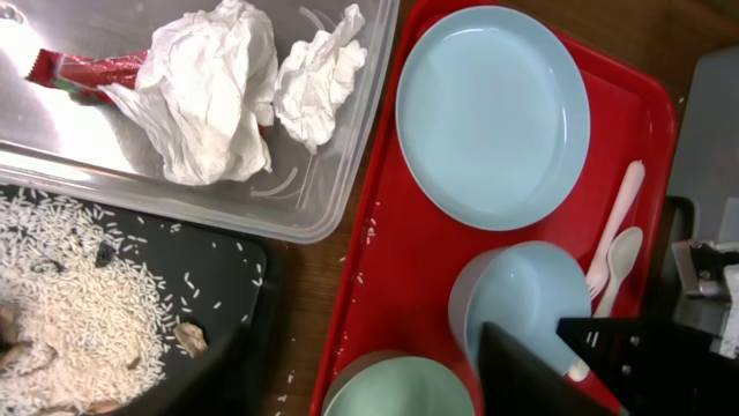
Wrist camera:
In the tool frame, the small red snack wrapper seen at (71, 73) is offset from the fingertips by 180mm left, 47mm up and 166mm forward.
The horizontal and vertical correction to target the light blue round plate seen at (493, 111) is 108mm right and 5mm up.
The sideways correction needed to align the end effector with the white plastic fork seen at (596, 277) is 214mm right.
Along where the gripper points, the separation between its tips and the red serving tray seen at (409, 261) is 189mm.
